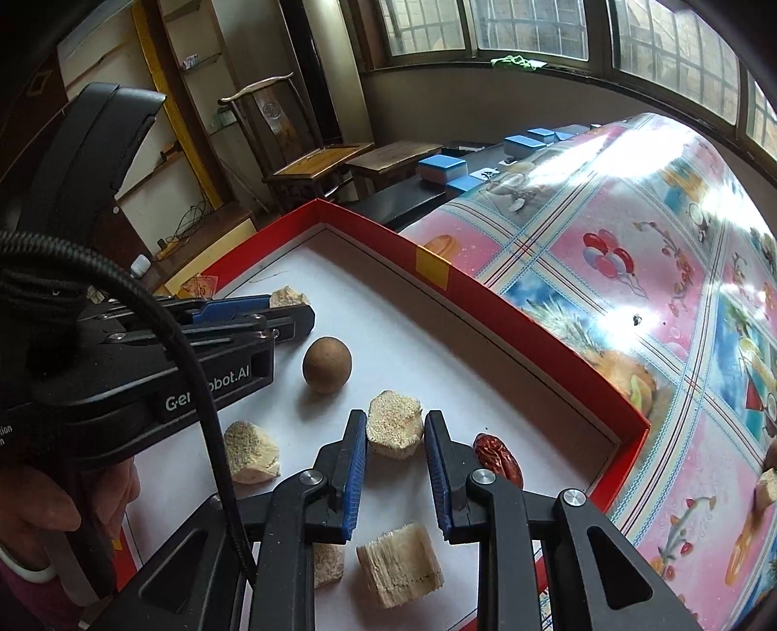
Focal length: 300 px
1. If the photo were rotated 180 degrees, which side of the wrinkled dark red date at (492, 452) would the brown round fruit at (328, 358) be on, left or right?
Right.
2. In a horizontally flipped copy of this photo, is the wrinkled dark red date to the left or right of the brown round fruit at (328, 358)?
Left.
